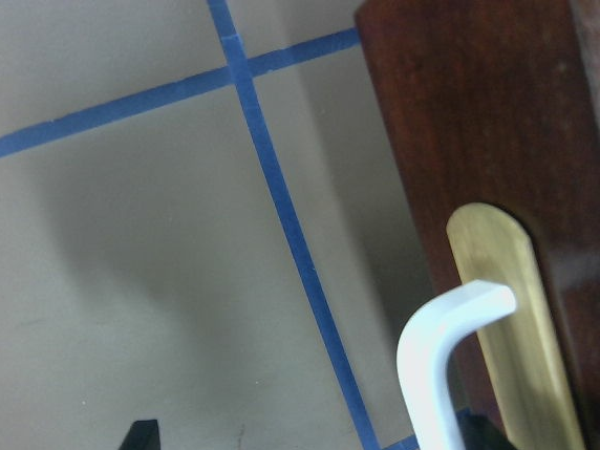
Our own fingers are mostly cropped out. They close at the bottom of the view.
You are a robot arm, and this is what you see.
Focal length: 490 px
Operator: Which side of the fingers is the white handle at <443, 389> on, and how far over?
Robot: 1.5in right.
